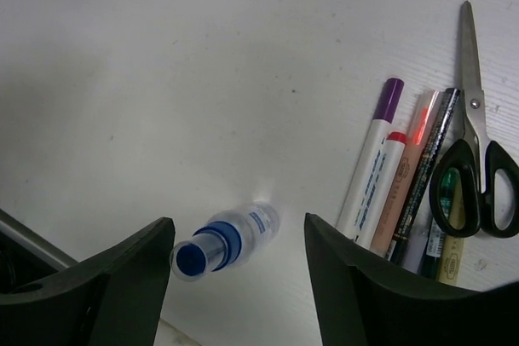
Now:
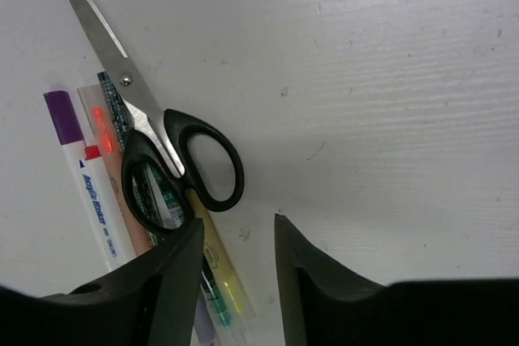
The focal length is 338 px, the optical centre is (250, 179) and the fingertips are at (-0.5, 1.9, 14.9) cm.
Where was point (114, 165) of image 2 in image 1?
[415, 156]
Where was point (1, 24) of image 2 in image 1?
[382, 16]
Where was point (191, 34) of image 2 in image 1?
out of view
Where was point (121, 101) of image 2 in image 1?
[457, 116]
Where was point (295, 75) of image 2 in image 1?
out of view
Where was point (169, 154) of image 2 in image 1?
[479, 172]
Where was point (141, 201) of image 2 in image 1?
[418, 194]
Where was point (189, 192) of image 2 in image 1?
[469, 208]
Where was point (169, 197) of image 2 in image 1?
[446, 203]
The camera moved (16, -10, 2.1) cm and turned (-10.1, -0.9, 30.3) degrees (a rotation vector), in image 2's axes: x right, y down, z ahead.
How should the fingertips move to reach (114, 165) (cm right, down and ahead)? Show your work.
Match in image 1: (415, 156)
Lens distortion: small
Without the rotation = (415, 156) rotated by (10.1, 0.9, -30.3) degrees = (378, 10)
Disparity in x = 378 − 114 = 264 px
Pixels from centre = 378 − 250 = 128 px
Depth = (focal length × move right − pixels from centre × move ahead) ÷ disparity = (338 × 16 − 128 × 2.1) ÷ 264 = (5408 − 268.8) ÷ 264 = 5139.2 ÷ 264 = 19.5 cm
Right of the camera = (x − centre x) × depth ÷ focal length = (114 − 250) × 19.5 ÷ 338 = -7.8 cm
Down from the camera = (y − centre y) × depth ÷ focal length = (165 − 179) × 19.5 ÷ 338 = -0.8 cm
From the fingertips = (right, down, depth) − fingertips = (-7.8, -0.8, 19.5) − (-0.5, 1.9, 14.9) = (-7.3, -2.7, 4.6) cm
Between the fingers? no
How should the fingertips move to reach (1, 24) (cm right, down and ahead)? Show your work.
Match in image 1: (382, 16)
Lens distortion: small
Without the rotation = (382, 16) rotated by (10.1, 0.9, -30.3) degrees = (275, -118)
Disparity in x = 275 − 1 = 274 px
Pixels from centre = 275 − 250 = 25 px
Depth = (focal length × move right − pixels from centre × move ahead) ÷ disparity = (338 × 16 − 25 × 2.1) ÷ 274 = (5408 − 52.5) ÷ 274 = 5355.5 ÷ 274 = 19.5 cm
Right of the camera ≈ -14.6 cm
Down from the camera ≈ -9.1 cm
From the fingertips = (right, down, depth) − fingertips = (-14.6, -9.1, 19.5) − (-0.5, 1.9, 14.9) = (-14.1, -11.0, 4.6) cm
Between the fingers? no
